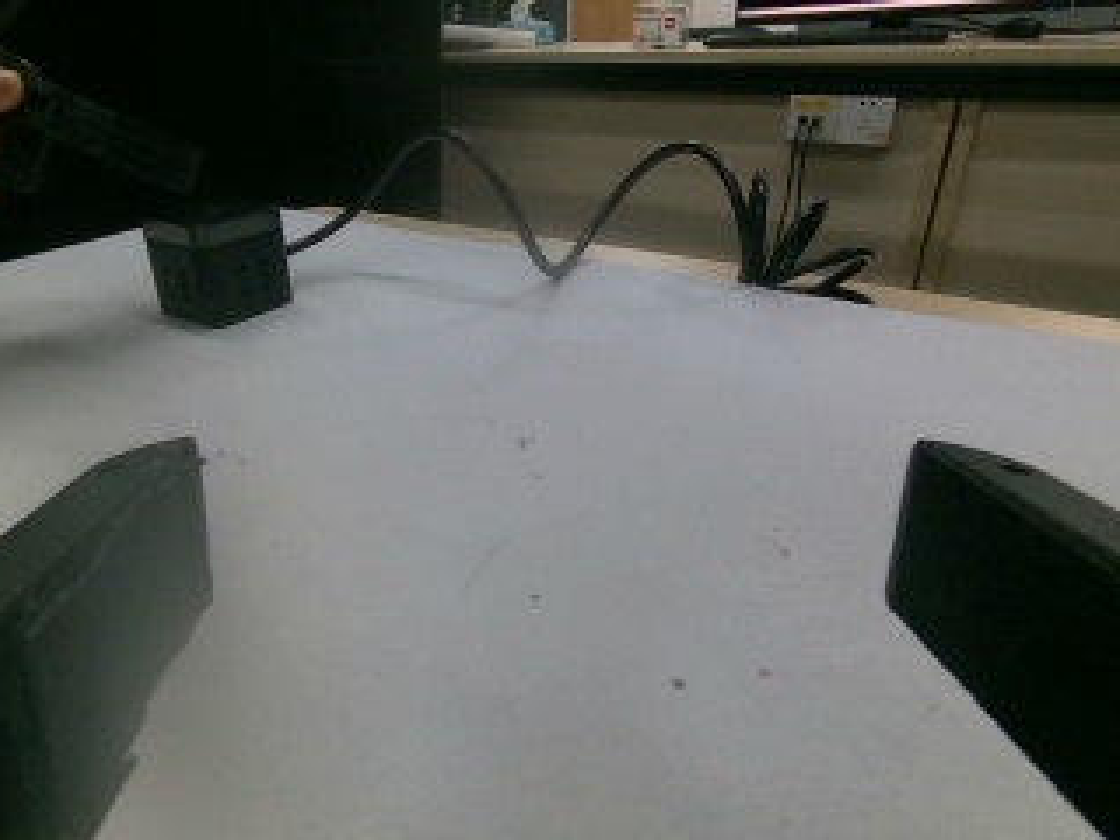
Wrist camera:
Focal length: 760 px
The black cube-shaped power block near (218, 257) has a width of 7cm.
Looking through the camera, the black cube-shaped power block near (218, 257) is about 40cm away.
